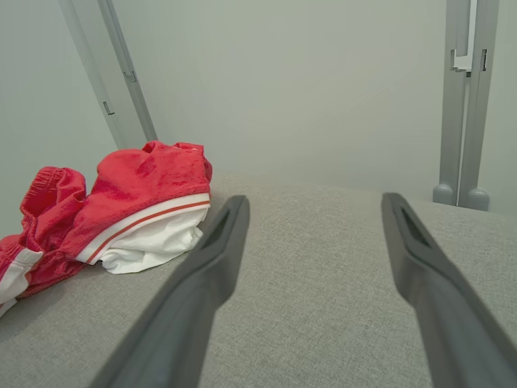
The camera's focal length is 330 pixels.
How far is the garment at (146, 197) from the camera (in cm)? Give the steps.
Physical span: about 15.5 cm
Edges: (119, 273), (165, 144)
Span in the image = sqrt((165 - 119)^2 + (273 - 144)^2) = 137 px
Depth = focal length * physical span / span in the image = 330 * 15.5 / 137 = 37.3 cm
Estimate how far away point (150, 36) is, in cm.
99.2
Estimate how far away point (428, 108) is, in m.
0.64
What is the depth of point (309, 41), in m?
0.72
